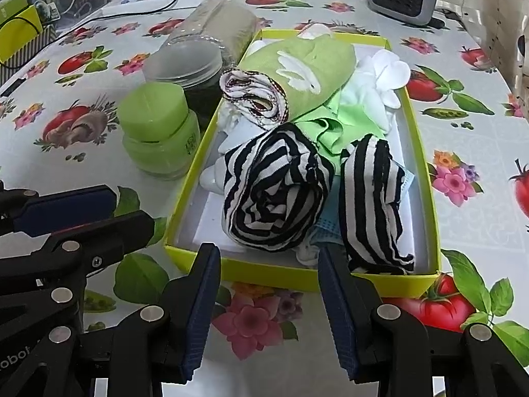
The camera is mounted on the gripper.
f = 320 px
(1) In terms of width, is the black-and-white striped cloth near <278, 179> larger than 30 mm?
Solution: Yes
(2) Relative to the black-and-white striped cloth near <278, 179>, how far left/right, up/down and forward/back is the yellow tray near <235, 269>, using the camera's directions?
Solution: Left: 23 mm; down: 50 mm; forward: 1 mm
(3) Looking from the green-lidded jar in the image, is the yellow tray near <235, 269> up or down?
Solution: Down
